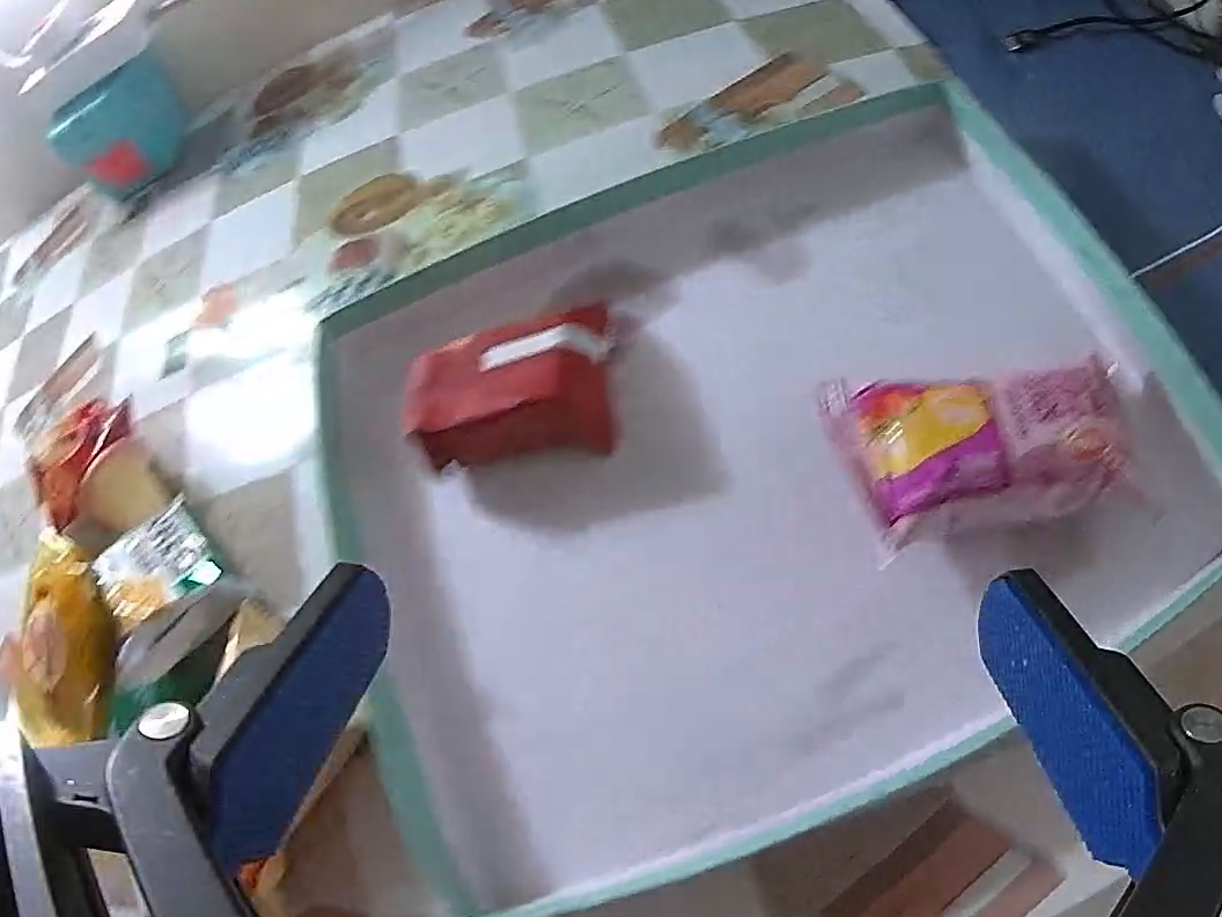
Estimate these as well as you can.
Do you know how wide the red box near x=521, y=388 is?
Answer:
~4.6 cm.
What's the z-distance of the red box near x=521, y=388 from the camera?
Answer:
~23.3 cm.
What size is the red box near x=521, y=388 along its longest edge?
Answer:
~7.3 cm.
